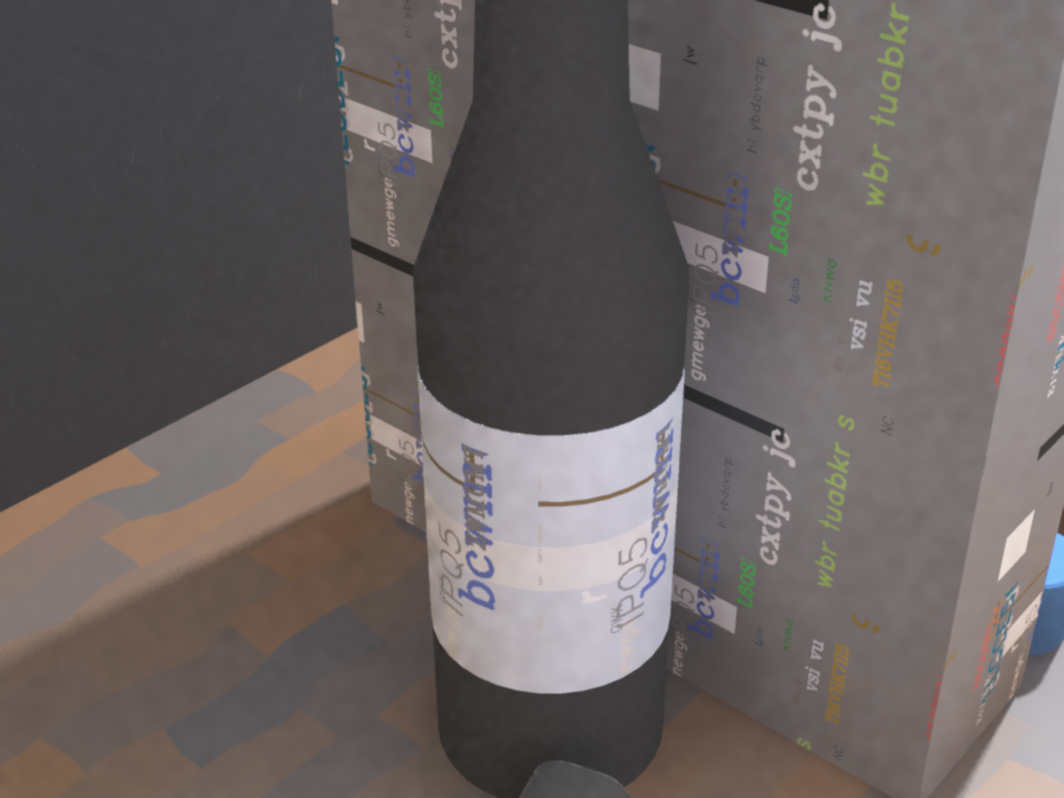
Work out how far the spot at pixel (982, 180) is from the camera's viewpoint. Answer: ~30.1 cm.
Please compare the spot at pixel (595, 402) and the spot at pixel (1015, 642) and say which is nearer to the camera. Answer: The spot at pixel (595, 402).
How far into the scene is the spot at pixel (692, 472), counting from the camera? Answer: ~39.1 cm.
